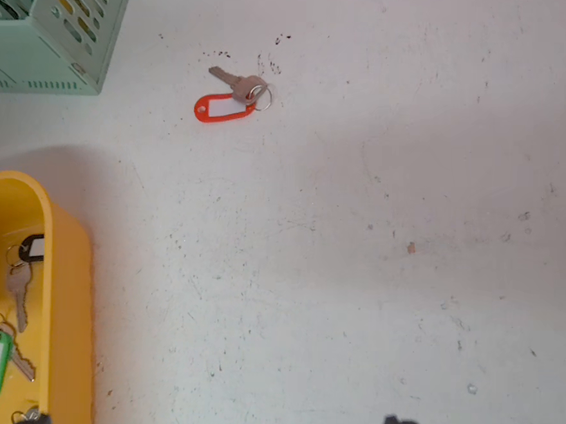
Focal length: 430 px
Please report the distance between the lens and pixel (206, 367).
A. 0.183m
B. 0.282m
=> B
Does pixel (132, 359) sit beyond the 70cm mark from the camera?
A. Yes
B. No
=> B
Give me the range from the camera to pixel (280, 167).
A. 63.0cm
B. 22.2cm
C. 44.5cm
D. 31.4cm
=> D
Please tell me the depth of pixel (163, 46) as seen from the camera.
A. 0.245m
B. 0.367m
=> B
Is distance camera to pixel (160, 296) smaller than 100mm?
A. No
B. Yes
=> A
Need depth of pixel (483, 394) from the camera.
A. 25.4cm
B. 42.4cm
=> A
